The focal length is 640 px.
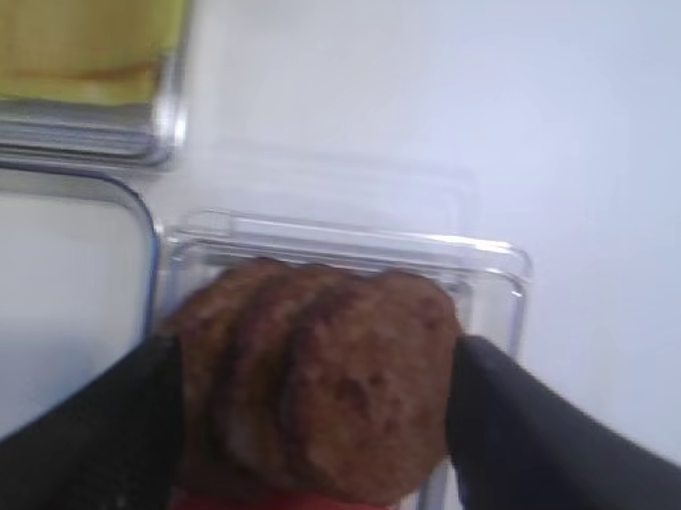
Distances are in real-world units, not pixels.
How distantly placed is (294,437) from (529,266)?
5.21 inches

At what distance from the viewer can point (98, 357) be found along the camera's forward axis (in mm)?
276

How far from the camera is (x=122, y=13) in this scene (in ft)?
0.708

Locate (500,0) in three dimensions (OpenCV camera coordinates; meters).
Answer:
(0.069, -0.110, 0.283)

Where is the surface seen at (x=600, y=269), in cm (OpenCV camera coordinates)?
(11.4, 0.6, 28.8)

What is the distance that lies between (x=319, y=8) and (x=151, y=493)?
22.9cm

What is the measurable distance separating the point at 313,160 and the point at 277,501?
14.0cm

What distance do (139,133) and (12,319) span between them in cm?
10.8

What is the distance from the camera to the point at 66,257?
27.5cm

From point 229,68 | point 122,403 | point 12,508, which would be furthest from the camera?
point 229,68

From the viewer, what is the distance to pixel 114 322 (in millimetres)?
277

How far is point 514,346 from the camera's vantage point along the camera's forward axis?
0.942 ft

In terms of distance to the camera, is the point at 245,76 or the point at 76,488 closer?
the point at 76,488

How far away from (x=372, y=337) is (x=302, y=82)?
118 mm

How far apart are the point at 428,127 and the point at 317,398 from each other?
5.17 inches

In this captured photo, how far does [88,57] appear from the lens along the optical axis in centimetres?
22.8

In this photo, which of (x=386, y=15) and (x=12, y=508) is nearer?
(x=12, y=508)

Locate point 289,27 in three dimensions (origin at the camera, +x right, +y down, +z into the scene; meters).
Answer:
(-0.022, -0.098, 0.279)

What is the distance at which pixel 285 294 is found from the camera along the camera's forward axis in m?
0.230

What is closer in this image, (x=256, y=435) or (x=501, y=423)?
(x=501, y=423)

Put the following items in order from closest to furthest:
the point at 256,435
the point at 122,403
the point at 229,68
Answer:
the point at 122,403
the point at 256,435
the point at 229,68

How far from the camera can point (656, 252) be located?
28.9 cm

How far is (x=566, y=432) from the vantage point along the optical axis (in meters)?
0.084
